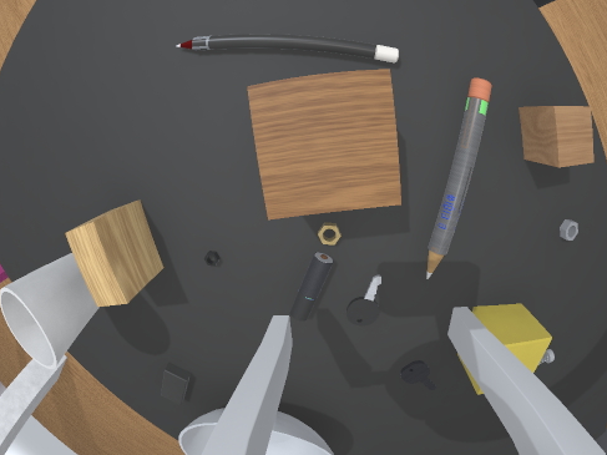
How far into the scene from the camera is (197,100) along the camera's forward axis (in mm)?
167

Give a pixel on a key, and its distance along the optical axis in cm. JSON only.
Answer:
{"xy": [364, 306], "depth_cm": 20.0}

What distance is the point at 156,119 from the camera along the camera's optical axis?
0.563ft

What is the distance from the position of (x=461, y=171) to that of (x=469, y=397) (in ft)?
0.817

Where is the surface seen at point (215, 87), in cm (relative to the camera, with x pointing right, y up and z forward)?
(-5.8, 9.0, 16.3)

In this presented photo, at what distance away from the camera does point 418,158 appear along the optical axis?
0.550 feet

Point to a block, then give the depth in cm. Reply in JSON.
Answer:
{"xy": [514, 333], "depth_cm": 15.8}

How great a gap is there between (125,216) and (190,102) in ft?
0.286

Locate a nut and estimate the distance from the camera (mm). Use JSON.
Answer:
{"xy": [329, 227], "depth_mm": 180}

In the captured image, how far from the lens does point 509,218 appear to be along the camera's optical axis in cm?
17.3

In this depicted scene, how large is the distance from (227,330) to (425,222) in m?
0.177

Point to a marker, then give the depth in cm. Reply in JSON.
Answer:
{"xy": [460, 171], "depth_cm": 15.5}

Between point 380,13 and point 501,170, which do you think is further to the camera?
point 501,170

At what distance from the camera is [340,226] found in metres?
0.186

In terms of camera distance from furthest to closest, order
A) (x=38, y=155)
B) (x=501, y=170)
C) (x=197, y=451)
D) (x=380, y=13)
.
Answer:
(x=197, y=451) > (x=38, y=155) > (x=501, y=170) > (x=380, y=13)

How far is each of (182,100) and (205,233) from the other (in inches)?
3.69

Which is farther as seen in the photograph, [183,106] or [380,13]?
[183,106]

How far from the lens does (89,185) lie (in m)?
0.191

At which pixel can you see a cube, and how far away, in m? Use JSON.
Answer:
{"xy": [327, 142], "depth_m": 0.114}

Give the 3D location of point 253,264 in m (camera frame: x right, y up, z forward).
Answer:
(-0.036, -0.026, 0.200)

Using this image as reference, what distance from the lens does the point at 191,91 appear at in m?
0.165

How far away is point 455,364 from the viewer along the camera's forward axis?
219 millimetres
